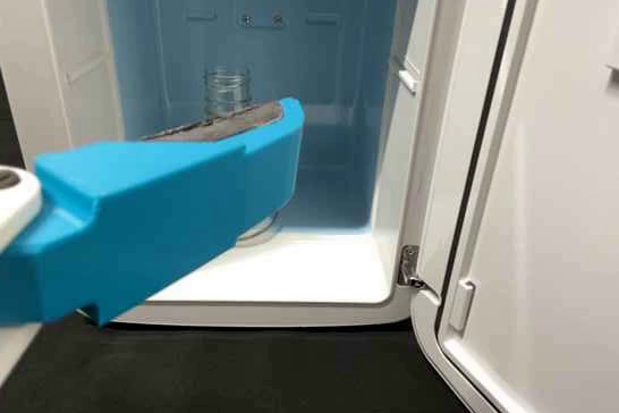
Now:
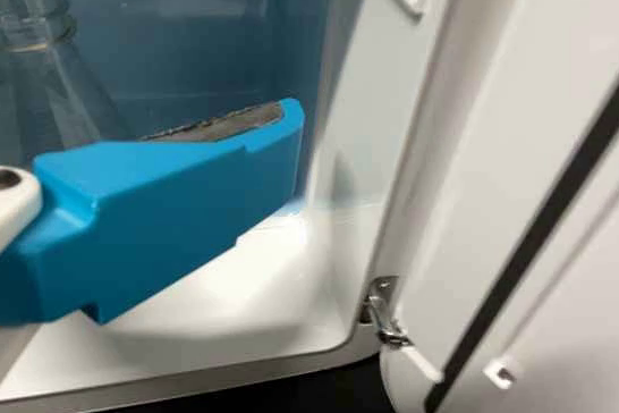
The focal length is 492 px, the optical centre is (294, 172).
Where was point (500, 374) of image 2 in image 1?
[467, 284]
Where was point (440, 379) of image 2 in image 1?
[440, 302]
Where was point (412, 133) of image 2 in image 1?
[414, 148]
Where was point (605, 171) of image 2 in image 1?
[485, 149]
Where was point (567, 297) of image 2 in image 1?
[487, 222]
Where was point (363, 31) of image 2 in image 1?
[397, 107]
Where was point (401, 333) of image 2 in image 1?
[420, 278]
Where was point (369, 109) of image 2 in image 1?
[399, 145]
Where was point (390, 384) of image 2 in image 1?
[416, 323]
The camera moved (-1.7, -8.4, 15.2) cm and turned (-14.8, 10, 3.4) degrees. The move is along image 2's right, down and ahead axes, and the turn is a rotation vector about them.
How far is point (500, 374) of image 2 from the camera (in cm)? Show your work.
Same point in image 1: (467, 284)
Lens distortion: small
Corrected for the turn = (467, 284) rotated by (14.8, -10, -3.4) degrees = (374, 146)
Disparity in y = 146 − 374 = -228 px
Pixels from centre = 146 − 172 = -26 px
Depth = (focal length × move down − pixels from centre × move ahead) ÷ disparity = (492 × (-8.4) − (-26) × 15.2) ÷ (-228) = (-4132.8 − (-395.2)) ÷ (-228) = -3737.6 ÷ (-228) = 16.4 cm
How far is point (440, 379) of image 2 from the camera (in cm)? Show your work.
Same point in image 1: (440, 302)
Lens distortion: small
Corrected for the turn = (440, 302) rotated by (14.8, -10, -3.4) degrees = (350, 164)
Disparity in y = 164 − 379 = -215 px
Pixels from centre = 164 − 172 = -8 px
Depth = (focal length × move down − pixels from centre × move ahead) ÷ disparity = (492 × (-8.4) − (-8) × 15.2) ÷ (-215) = (-4132.8 − (-121.6)) ÷ (-215) = -4011.2 ÷ (-215) = 18.7 cm
